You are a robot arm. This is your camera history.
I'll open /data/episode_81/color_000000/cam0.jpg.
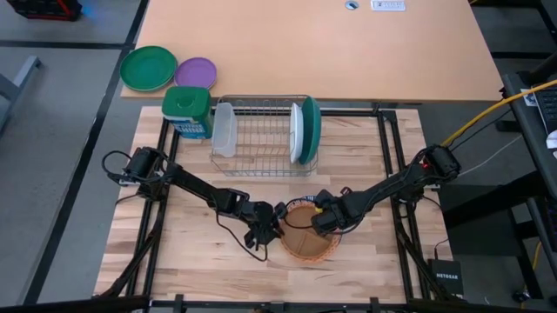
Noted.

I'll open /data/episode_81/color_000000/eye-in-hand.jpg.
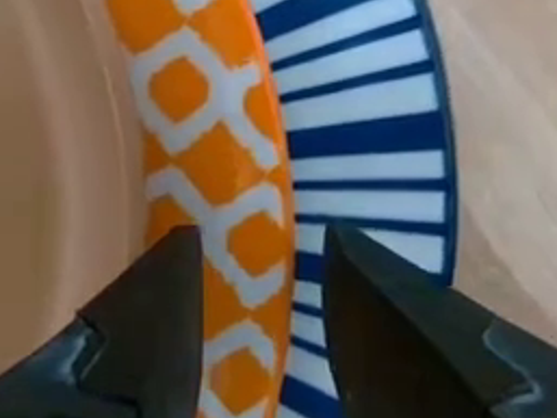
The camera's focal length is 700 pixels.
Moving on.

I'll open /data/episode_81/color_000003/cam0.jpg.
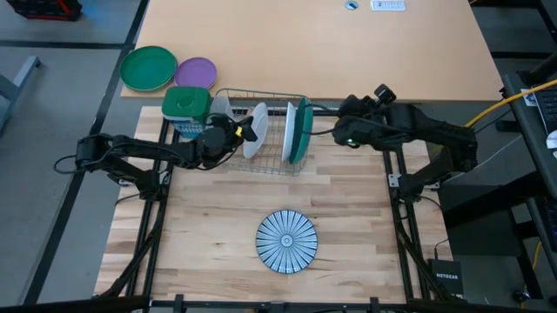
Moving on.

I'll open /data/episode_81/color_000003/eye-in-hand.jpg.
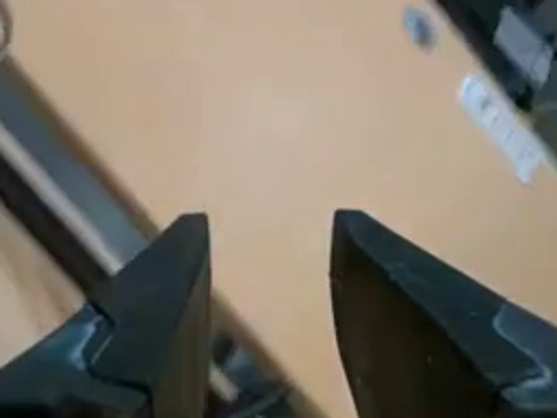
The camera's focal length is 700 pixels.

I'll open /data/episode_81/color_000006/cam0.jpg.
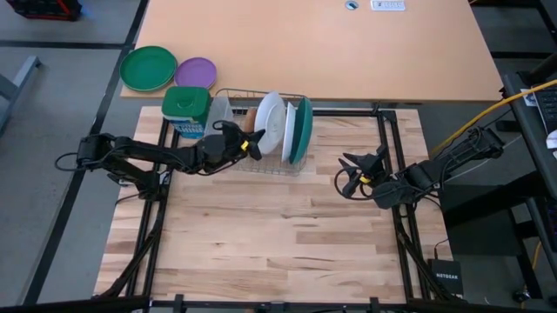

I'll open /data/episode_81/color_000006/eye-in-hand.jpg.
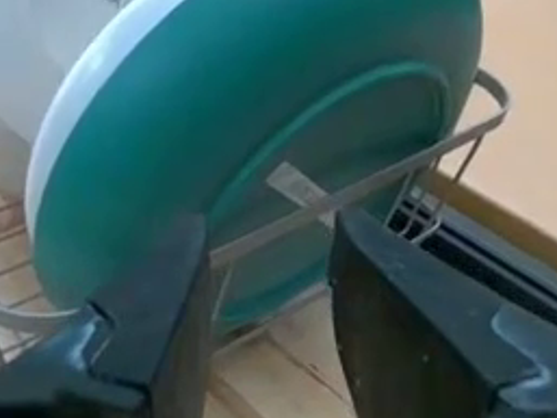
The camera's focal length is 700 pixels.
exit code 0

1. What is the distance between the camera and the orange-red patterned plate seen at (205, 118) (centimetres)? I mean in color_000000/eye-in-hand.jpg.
11.2 cm
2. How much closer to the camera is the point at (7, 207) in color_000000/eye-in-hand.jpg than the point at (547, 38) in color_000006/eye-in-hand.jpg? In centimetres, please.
69.2 cm
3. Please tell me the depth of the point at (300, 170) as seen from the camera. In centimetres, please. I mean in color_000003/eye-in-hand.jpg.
73.0 cm
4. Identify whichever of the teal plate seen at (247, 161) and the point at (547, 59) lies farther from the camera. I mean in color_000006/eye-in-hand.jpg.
The point at (547, 59)
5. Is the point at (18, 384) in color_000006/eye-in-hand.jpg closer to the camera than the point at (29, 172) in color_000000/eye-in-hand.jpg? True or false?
True
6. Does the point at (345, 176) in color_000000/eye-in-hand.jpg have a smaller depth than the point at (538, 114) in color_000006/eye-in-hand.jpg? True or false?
True
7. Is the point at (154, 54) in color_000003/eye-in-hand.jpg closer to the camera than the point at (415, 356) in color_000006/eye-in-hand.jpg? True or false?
False
